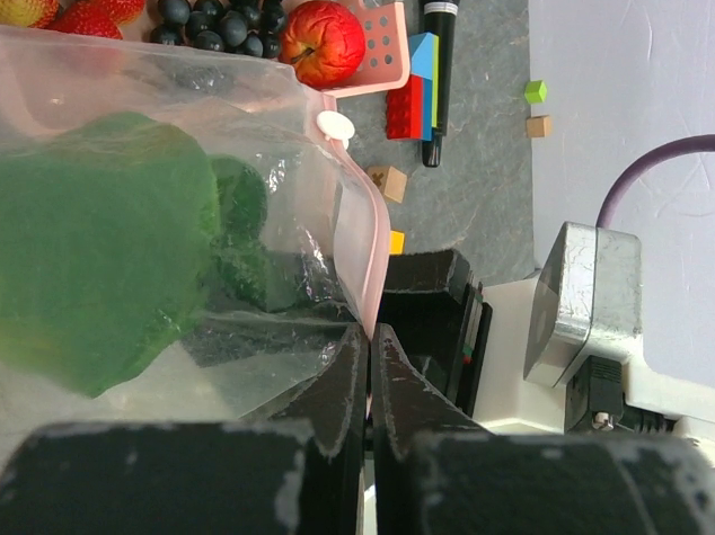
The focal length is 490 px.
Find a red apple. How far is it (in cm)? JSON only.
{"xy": [324, 36], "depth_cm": 36.5}
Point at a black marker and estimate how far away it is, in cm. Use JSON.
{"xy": [437, 19], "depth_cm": 52.4}
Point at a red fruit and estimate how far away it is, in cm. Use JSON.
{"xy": [85, 19], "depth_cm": 26.2}
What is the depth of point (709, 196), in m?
0.695
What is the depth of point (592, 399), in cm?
14.0
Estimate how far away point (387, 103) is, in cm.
51.4
